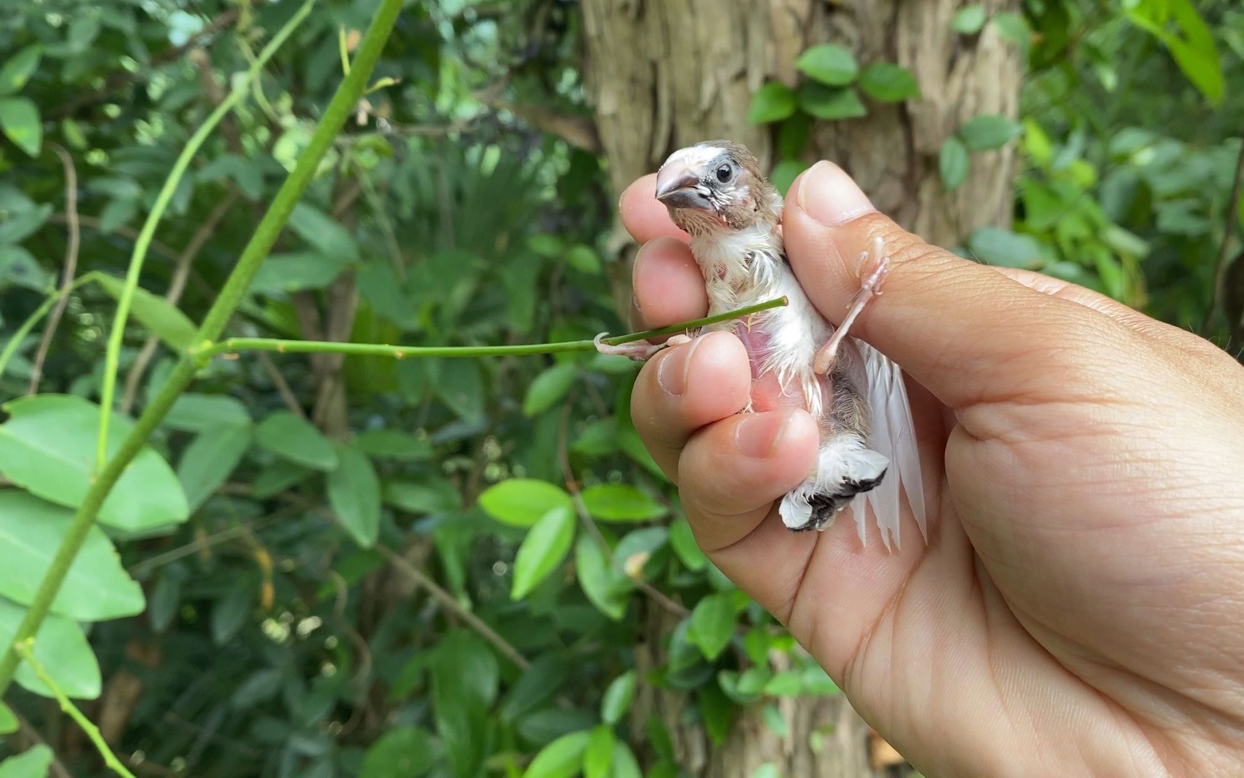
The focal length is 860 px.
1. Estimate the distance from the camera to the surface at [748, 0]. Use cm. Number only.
22.7
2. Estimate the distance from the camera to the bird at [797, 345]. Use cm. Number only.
17.0
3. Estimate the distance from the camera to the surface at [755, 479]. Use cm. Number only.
16.1
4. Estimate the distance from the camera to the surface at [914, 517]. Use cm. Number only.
19.1
